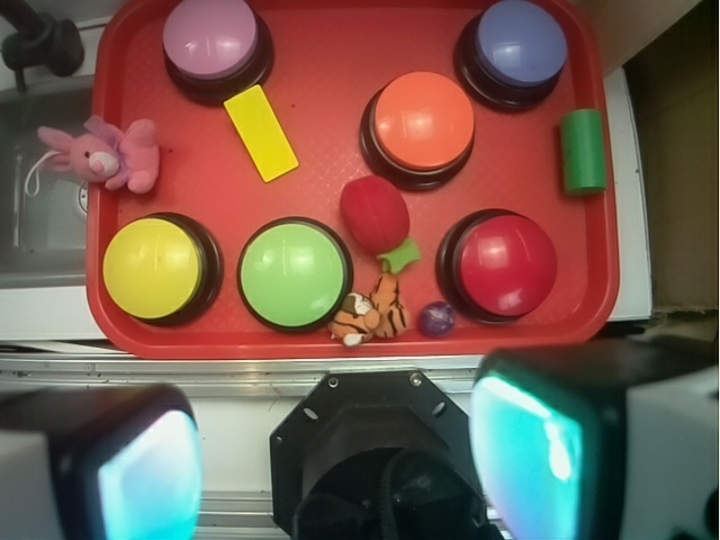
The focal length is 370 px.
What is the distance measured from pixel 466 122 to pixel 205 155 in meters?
0.20

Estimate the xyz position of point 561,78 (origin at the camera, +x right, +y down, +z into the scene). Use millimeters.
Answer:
(187, -168, 299)

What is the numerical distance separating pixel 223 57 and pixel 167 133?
76 mm

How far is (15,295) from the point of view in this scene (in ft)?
0.94

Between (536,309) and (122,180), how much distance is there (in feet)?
1.09

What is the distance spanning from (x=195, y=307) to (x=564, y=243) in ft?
0.96

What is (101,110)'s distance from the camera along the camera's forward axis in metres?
0.28

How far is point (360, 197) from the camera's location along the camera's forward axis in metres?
0.25

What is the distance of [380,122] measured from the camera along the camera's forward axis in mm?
259

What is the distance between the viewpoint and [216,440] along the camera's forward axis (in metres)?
0.28

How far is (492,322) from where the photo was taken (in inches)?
11.20

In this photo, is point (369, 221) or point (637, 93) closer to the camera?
point (369, 221)

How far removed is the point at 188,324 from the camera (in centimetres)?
28.4

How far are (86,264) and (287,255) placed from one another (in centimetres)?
16.2

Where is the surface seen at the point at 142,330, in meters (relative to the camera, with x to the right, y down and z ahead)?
(-0.155, 0.042, 0.282)

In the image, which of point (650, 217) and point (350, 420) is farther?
point (650, 217)

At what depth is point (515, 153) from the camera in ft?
0.97

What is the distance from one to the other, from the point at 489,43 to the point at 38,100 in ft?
1.22

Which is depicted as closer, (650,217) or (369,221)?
(369,221)

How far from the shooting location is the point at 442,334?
0.895 feet

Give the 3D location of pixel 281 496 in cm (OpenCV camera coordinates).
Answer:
(-4.4, 16.3, 26.6)
